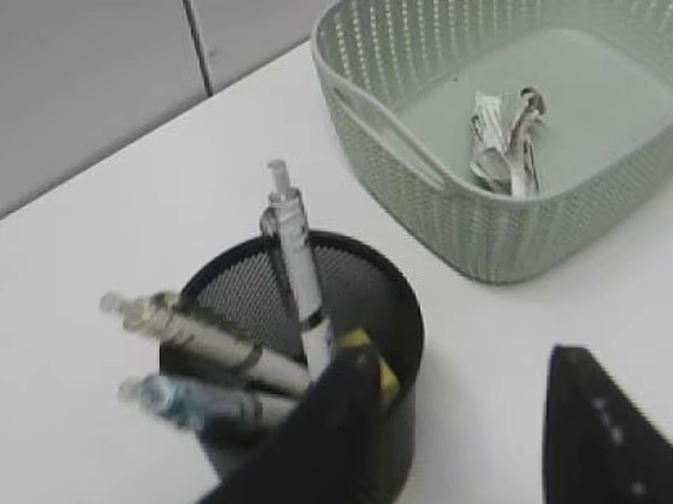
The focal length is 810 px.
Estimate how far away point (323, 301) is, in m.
0.275
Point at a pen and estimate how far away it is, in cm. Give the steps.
Location: (162, 316)
Edge pixels: (199, 357), (215, 317)
Size in pixels = √((215 − 199)² + (357 − 317)²) = 43 px
True size ≈ 1.3 cm
Depth = focal length × true size / size in pixels = 810 × 1.3 / 43 = 24.5 cm
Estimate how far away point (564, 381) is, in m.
0.104
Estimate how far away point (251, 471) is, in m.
0.084
